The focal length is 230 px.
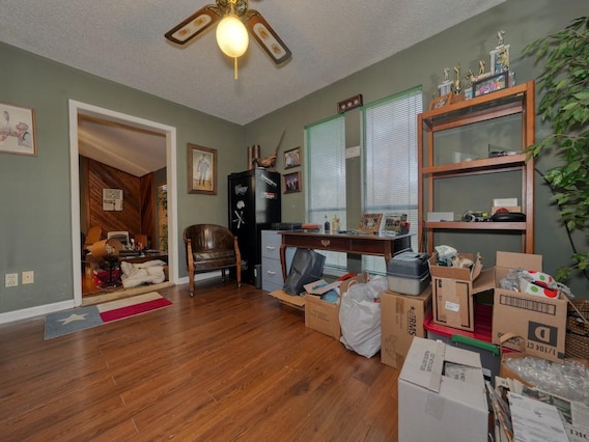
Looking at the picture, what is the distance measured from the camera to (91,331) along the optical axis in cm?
192

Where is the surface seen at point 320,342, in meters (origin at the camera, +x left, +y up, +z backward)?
(-0.20, -0.93, -1.75)

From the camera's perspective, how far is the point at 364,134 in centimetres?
269

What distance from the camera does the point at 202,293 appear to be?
294 centimetres

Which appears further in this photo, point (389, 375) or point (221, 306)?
point (221, 306)

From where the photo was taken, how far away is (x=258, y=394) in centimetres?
125

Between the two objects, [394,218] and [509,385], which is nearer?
[509,385]

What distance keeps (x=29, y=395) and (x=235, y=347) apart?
1.13 m

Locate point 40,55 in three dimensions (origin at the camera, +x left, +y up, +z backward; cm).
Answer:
(259, 169, -227)

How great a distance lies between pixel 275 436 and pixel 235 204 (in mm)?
2932

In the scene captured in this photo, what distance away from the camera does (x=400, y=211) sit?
2461 mm

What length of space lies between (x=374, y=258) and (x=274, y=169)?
6.63ft

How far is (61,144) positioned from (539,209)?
4429 mm

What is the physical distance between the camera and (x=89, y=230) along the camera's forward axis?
221 inches

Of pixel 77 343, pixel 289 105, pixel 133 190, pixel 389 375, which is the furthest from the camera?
pixel 133 190

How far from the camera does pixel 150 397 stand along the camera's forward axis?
122 centimetres

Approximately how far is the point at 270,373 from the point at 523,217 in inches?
77.5

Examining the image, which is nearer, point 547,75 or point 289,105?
point 547,75

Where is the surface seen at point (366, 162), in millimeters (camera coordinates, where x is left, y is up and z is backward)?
(-834, 687, -2689)

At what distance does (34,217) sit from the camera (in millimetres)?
2246

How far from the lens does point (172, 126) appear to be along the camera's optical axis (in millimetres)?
3246

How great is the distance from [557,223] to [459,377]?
61.8 inches

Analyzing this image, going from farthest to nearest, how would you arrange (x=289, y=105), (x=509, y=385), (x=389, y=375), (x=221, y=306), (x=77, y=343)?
(x=289, y=105)
(x=221, y=306)
(x=77, y=343)
(x=389, y=375)
(x=509, y=385)
